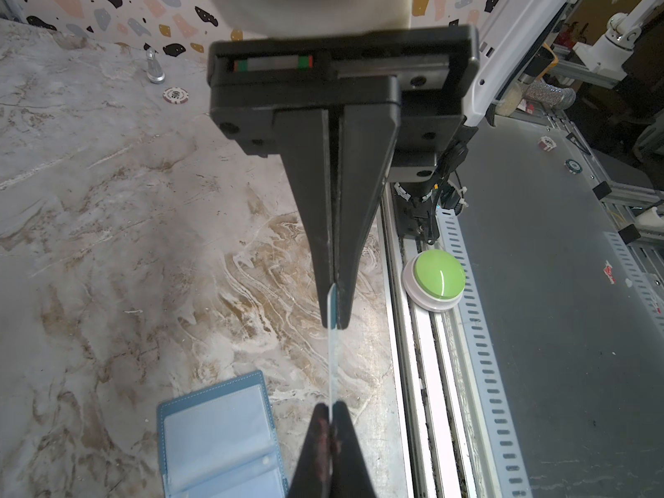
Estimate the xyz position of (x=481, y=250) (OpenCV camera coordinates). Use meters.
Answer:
(0.250, 0.003, 0.472)

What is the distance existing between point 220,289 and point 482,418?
1.156ft

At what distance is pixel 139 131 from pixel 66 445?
39.6 cm

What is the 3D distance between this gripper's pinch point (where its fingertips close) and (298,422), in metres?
0.234

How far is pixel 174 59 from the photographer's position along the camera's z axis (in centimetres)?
54.7

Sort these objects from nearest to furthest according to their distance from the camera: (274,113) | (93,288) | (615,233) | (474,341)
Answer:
(274,113) < (93,288) < (474,341) < (615,233)

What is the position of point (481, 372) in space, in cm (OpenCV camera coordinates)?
(19.6, 15.2, 36.4)

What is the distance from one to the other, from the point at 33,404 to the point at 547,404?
57.2cm

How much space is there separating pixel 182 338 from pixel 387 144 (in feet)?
1.005

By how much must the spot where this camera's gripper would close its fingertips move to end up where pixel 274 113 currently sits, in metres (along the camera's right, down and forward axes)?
(-0.021, -0.101, 0.014)

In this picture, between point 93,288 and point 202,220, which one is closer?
point 93,288

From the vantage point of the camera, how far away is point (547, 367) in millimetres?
388

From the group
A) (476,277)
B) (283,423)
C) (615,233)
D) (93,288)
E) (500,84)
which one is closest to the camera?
(283,423)

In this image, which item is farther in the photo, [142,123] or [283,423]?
[142,123]

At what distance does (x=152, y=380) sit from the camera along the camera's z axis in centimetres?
28.3

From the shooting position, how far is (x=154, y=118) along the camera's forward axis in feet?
1.520

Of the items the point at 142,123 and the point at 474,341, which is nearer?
the point at 474,341

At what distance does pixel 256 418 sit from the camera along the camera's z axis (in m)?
0.279

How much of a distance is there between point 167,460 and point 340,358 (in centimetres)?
19.1

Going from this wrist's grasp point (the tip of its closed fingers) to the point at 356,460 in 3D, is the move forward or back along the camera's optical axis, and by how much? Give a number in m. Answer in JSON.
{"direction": "back", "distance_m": 0.026}

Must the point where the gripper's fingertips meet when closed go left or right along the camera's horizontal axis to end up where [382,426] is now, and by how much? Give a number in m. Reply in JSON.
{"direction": "right", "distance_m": 0.058}

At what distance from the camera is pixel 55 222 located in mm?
343

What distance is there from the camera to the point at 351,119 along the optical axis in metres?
0.103

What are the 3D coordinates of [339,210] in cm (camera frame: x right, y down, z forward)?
(0.3, -1.4, 10.9)

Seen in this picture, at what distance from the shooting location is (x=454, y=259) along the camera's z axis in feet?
1.306

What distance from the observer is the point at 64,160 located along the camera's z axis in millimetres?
389

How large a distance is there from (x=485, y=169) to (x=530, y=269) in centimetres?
22.0
